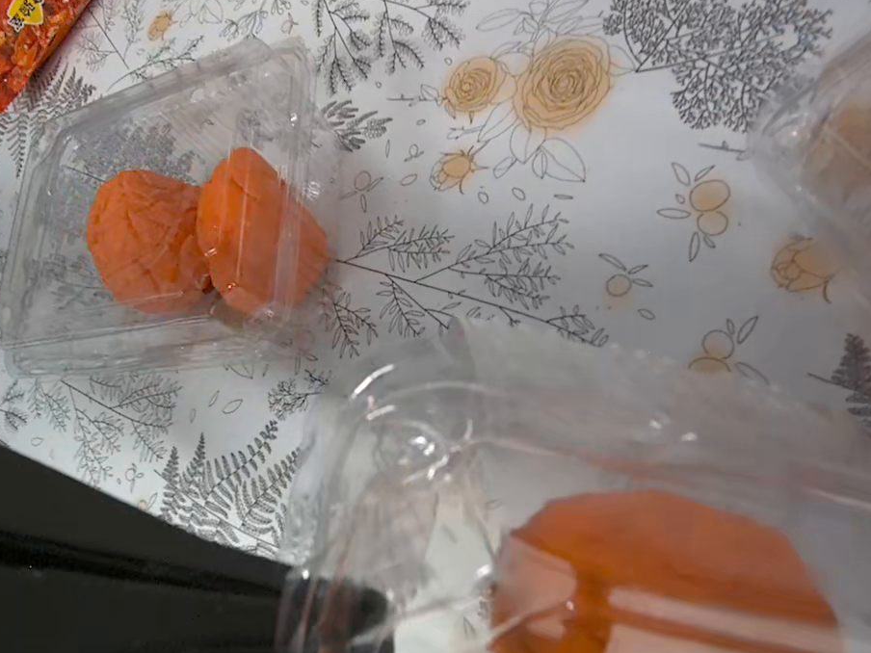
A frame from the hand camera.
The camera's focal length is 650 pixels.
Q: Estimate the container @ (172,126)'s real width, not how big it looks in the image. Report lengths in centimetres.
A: 15cm.
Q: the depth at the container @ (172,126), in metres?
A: 0.38m.
